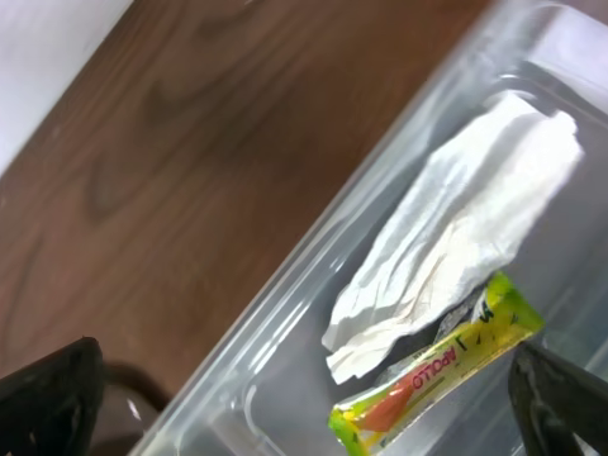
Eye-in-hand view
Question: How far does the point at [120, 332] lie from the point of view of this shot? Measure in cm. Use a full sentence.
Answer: The estimated depth of the point at [120, 332] from the camera is 30 cm.

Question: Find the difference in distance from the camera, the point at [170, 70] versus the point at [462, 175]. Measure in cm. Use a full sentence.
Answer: The extra depth of the point at [170, 70] over the point at [462, 175] is 6 cm.

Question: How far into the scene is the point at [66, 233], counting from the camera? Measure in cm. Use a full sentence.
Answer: The point at [66, 233] is at a depth of 31 cm.

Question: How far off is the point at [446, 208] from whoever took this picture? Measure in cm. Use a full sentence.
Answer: Seen from the camera, the point at [446, 208] lies at a depth of 25 cm.

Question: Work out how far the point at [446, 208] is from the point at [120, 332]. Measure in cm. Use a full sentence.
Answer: In the real scene, the point at [446, 208] and the point at [120, 332] are separated by 24 cm, point to point.

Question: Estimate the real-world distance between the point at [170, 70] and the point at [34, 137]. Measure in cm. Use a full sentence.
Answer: The distance of the point at [170, 70] from the point at [34, 137] is about 13 cm.

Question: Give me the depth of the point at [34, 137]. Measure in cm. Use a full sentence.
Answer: Seen from the camera, the point at [34, 137] lies at a depth of 33 cm.

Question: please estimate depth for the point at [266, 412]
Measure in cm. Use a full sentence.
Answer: Relative to the camera, the point at [266, 412] sits at a depth of 27 cm.

